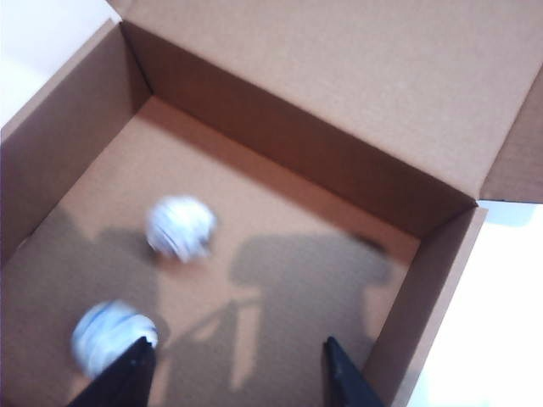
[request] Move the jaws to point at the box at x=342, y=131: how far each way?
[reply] 0.037 m right, 0.017 m up
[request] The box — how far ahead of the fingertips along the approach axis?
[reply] Roughly 0.107 m
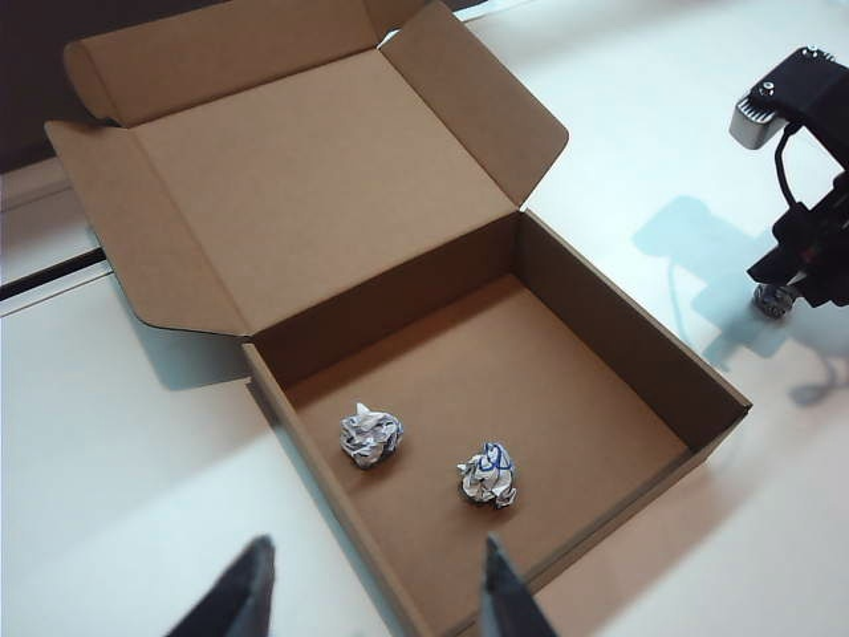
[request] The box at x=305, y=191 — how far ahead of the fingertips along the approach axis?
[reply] Roughly 0.314 m
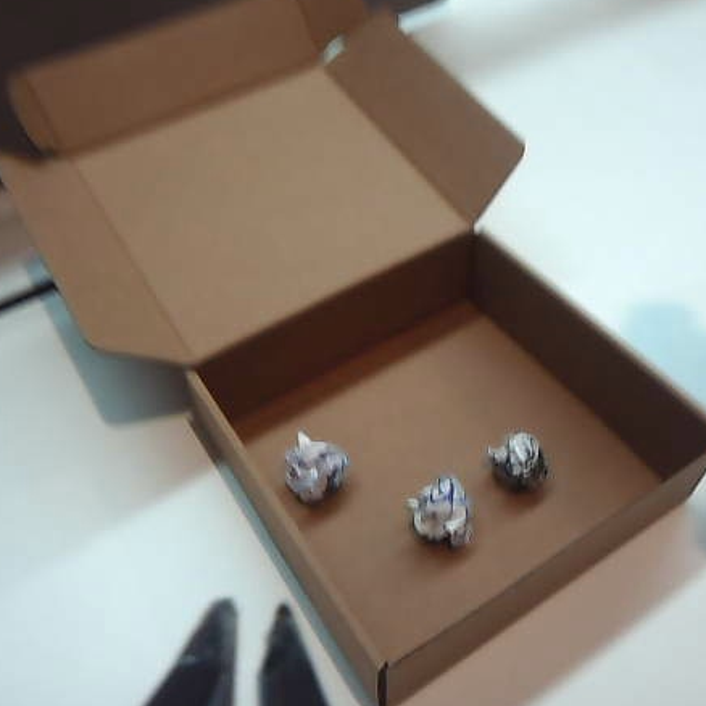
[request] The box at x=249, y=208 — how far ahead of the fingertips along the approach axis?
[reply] Roughly 0.375 m
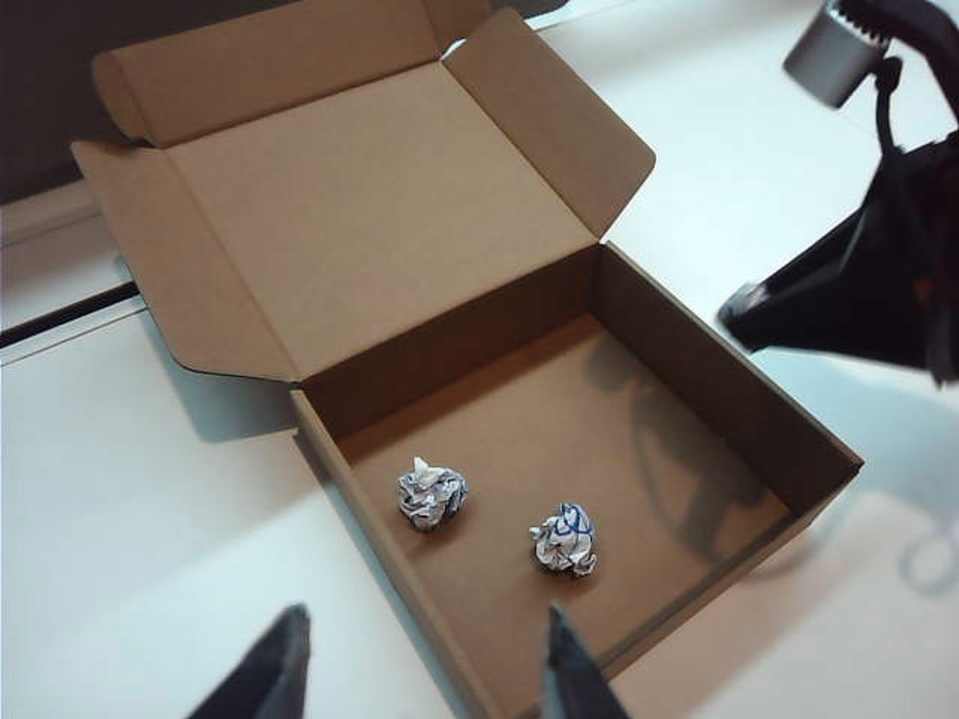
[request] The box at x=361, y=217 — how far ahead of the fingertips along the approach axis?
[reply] Roughly 0.319 m
